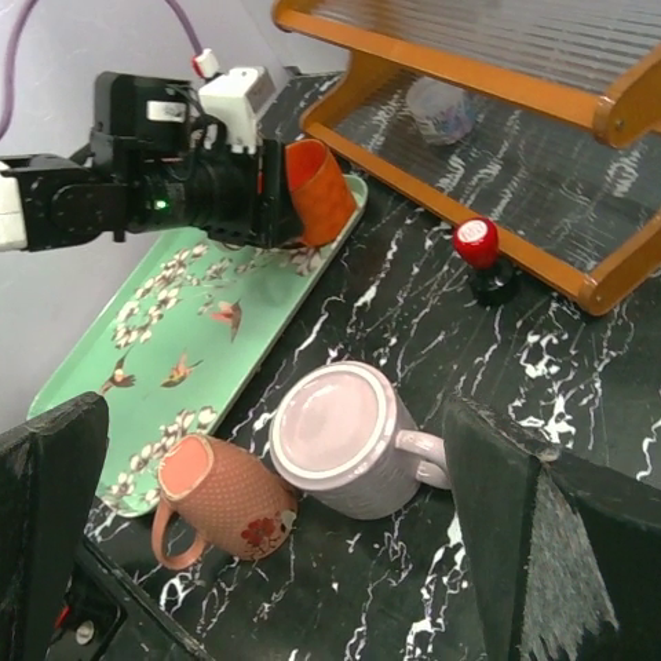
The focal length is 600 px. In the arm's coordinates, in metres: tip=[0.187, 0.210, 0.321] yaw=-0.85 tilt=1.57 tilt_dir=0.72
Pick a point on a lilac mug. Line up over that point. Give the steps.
Lilac mug: at (344, 438)
Where the gripper would land: (548, 650)
Error right in the image ≈ -0.085 m
Error up in the image ≈ 0.128 m
Image right, in the arm's axes = (cos(yaw), sin(yaw)) = (cos(-0.85), sin(-0.85)) = (0.660, -0.751)
Image up, in the arm's axes = (-sin(yaw), cos(yaw)) = (0.751, 0.660)
Move = error right × image right + error up × image up = -0.085 × (0.660, -0.751) + 0.128 × (0.751, 0.660) = (0.040, 0.148) m
Target = tip + move = (0.187, 0.210) + (0.040, 0.148) = (0.227, 0.358) m
Length of the move = √(0.040² + 0.148²) = 0.153 m
Lined up before moving (within 0.02 m)? 0.153 ≥ 0.02, so no
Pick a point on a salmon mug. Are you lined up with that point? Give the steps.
Salmon mug: at (230, 503)
Where the gripper would land: (548, 650)
Error right in the image ≈ -0.188 m
Error up in the image ≈ 0.109 m
Image right, in the arm's axes = (cos(yaw), sin(yaw)) = (cos(-0.85), sin(-0.85)) = (0.660, -0.751)
Image up, in the arm's axes = (-sin(yaw), cos(yaw)) = (0.751, 0.660)
Move = error right × image right + error up × image up = -0.188 × (0.660, -0.751) + 0.109 × (0.751, 0.660) = (-0.042, 0.213) m
Target = tip + move = (0.187, 0.210) + (-0.042, 0.213) = (0.145, 0.423) m
Length of the move = √((-0.042)² + 0.213²) = 0.217 m
Lined up (within 0.02 m)? 0.217 ≥ 0.02, so no
